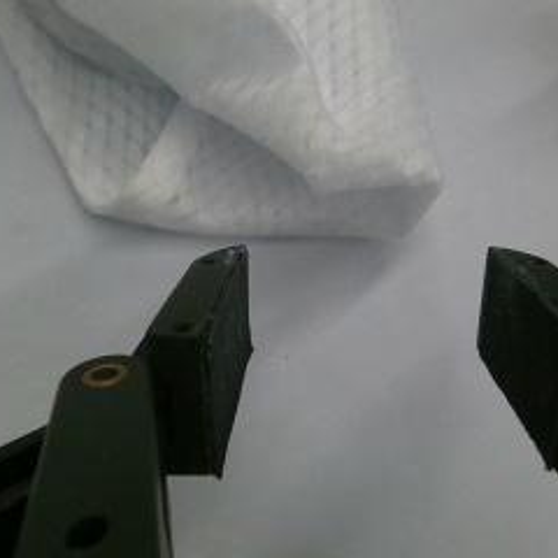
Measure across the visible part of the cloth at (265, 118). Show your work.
True size ≈ 11.0 cm
Opposite edges: (38, 118), (421, 118)
Size in pixels = 421 − 38 = 383 px
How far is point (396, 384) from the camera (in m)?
0.153
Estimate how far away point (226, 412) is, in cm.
8.6
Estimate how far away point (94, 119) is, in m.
0.149
